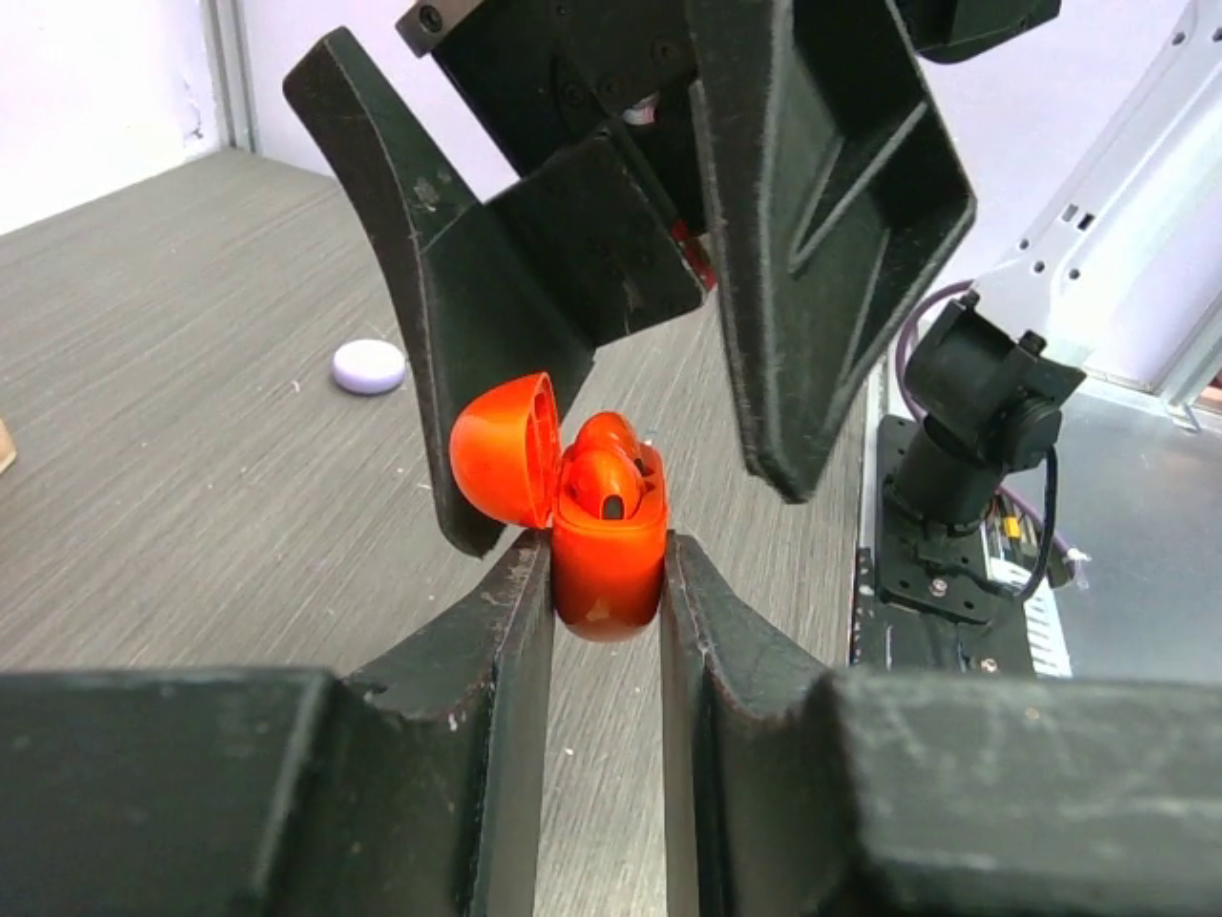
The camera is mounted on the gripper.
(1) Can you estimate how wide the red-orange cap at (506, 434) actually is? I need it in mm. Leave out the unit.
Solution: 19
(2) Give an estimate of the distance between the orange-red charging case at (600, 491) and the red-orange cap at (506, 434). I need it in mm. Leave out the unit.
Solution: 18
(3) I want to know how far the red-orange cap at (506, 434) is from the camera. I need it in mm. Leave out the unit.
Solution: 123
